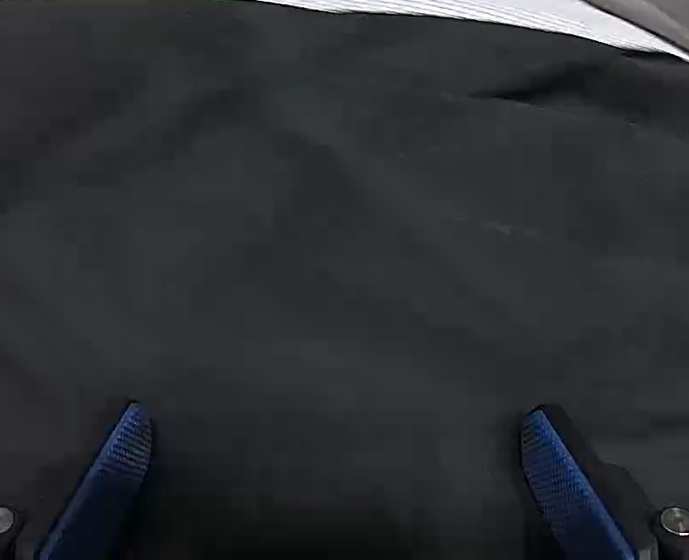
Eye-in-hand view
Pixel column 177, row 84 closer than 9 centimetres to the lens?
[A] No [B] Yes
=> [A]
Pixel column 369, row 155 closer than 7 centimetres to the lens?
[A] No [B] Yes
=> [A]
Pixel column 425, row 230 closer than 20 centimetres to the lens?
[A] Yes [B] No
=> [A]
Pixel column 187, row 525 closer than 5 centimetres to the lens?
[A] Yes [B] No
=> [B]
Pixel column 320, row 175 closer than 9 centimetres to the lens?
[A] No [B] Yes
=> [A]
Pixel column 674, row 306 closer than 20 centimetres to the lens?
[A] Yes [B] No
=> [A]
